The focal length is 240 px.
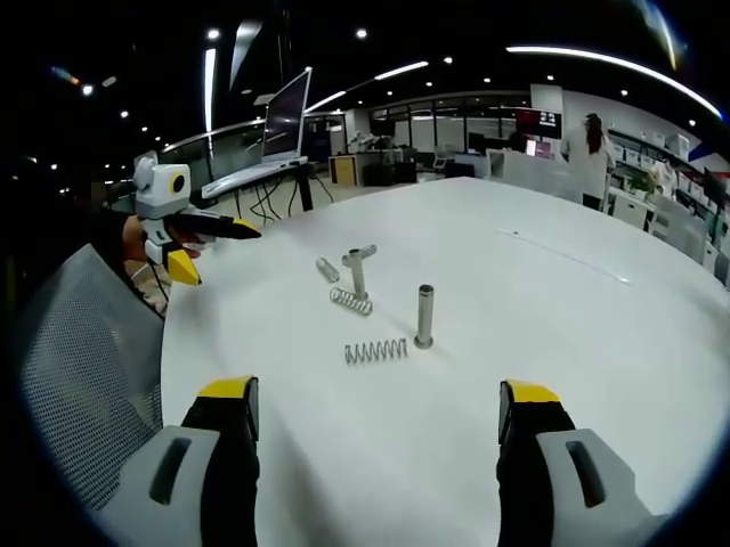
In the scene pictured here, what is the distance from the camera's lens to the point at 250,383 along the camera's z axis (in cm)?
7.9

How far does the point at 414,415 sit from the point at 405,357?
0.182 ft

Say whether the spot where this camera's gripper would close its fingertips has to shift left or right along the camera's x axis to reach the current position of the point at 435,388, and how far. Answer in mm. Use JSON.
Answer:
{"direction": "right", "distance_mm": 42}

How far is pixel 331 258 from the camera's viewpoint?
37.1 centimetres

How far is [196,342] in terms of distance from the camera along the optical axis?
218 mm

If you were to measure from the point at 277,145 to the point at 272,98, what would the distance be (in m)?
0.243

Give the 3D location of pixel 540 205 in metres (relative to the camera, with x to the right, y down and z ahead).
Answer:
(0.514, -0.226, 0.598)

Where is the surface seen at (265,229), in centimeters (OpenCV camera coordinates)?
(-27.1, -12.1, 54.9)

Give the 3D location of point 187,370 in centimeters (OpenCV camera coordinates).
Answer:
(-19.3, 9.6, 18.1)

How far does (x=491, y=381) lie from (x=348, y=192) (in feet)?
15.189

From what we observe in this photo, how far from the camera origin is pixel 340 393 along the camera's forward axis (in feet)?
0.552

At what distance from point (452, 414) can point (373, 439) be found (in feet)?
0.187

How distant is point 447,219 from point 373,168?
15.451 ft

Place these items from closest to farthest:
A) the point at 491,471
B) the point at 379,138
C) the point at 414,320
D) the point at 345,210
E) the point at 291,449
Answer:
the point at 491,471 < the point at 291,449 < the point at 414,320 < the point at 345,210 < the point at 379,138

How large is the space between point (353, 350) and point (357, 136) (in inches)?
218.32

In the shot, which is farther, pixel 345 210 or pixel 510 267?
pixel 345 210

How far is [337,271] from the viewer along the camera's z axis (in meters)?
0.325

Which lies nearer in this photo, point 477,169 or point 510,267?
point 510,267

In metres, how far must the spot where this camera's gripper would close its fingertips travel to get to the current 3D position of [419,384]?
0.057

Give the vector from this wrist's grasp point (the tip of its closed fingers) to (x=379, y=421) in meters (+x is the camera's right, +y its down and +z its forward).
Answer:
(-0.001, 0.037, 0.020)

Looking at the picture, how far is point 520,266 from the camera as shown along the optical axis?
304 millimetres

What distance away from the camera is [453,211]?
540mm

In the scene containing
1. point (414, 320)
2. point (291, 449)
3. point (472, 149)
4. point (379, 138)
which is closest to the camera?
point (291, 449)

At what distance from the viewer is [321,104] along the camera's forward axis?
497.2 centimetres

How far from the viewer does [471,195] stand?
0.689 m

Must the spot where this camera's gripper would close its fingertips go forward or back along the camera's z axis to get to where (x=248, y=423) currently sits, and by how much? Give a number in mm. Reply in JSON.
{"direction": "back", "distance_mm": 64}

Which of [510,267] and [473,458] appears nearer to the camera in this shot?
[473,458]
